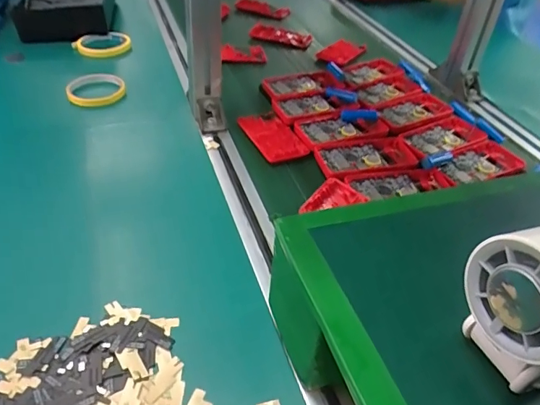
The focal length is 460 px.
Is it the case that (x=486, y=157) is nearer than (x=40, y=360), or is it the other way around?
(x=40, y=360)

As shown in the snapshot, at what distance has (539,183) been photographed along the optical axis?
0.41 meters

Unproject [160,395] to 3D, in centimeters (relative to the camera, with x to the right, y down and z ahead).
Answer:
(-8.5, 14.9, 35.2)

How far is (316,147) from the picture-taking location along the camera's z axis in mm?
592

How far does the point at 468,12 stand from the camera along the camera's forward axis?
2.279ft

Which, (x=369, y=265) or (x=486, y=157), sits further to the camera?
(x=486, y=157)

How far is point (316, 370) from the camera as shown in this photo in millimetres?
339

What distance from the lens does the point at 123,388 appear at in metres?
0.35

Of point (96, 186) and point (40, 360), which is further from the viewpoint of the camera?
point (96, 186)

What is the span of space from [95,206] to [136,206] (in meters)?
0.11

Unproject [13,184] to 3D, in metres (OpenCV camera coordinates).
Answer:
(-0.633, -0.044, 1.127)

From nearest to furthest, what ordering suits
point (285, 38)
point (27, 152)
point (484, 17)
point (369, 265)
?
point (369, 265) → point (484, 17) → point (285, 38) → point (27, 152)

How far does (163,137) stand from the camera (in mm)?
1083

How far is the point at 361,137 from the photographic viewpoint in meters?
0.61

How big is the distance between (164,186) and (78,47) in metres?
0.47

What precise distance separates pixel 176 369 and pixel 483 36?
67.0 centimetres

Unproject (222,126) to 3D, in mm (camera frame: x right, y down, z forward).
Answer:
(-66, -106, 633)

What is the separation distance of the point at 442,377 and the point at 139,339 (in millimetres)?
241

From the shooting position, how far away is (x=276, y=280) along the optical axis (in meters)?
0.37

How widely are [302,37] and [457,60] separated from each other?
287 millimetres

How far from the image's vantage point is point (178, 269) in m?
1.39

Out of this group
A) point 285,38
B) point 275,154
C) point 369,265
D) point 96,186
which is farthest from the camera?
point 96,186

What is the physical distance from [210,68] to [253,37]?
29.9cm
